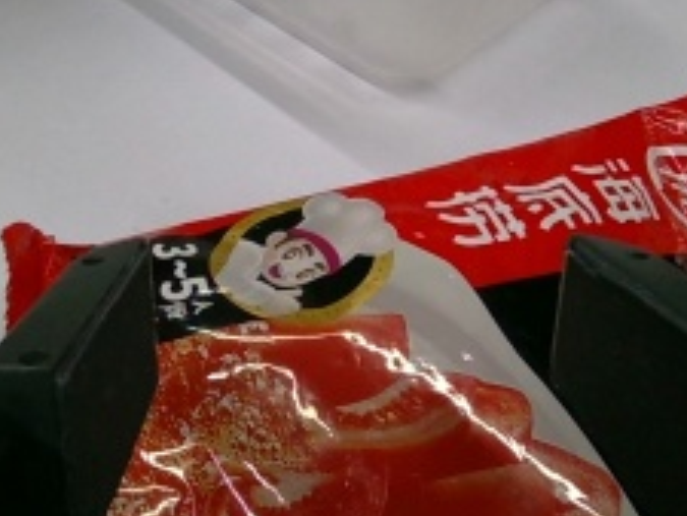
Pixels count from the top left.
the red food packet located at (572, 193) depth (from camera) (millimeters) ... 160
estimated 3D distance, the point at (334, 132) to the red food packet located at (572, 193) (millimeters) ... 86
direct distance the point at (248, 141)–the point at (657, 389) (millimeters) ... 161
